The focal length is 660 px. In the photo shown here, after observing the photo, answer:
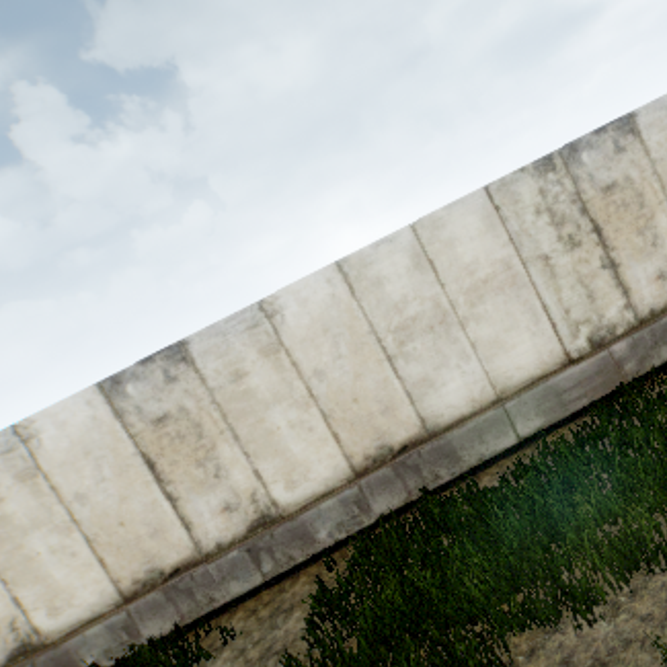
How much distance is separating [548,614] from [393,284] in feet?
17.5

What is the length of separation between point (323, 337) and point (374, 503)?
2569 mm

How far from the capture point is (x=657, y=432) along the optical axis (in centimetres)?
699

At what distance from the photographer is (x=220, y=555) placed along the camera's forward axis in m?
9.85

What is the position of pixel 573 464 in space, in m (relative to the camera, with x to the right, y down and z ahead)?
(2.95, 1.60, 7.65)

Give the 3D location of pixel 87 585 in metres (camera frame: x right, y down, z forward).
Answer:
(-3.36, 3.56, 9.95)

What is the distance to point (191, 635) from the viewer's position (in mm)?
9889

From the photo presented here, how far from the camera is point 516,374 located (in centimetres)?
954

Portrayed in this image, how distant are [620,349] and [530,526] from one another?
3.82 meters

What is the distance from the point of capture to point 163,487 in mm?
9817

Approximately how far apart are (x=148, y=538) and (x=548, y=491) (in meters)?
5.76

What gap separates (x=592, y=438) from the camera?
8.33m

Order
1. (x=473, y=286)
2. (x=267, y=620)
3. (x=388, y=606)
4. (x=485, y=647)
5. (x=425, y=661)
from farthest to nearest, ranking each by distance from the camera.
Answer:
(x=473, y=286) → (x=267, y=620) → (x=388, y=606) → (x=425, y=661) → (x=485, y=647)

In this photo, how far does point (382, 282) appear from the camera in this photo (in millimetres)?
9510

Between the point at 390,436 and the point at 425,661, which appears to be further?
the point at 390,436

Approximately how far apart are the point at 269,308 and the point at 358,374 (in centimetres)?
156

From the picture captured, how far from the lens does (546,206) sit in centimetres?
935

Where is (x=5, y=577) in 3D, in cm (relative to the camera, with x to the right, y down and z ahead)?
(-442, 338, 997)

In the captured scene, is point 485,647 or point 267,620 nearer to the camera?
point 485,647

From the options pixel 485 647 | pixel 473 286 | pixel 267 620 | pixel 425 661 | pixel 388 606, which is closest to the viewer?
pixel 485 647

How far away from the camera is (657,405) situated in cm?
770

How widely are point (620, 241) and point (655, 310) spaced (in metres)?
1.21

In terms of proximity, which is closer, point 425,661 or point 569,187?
point 425,661
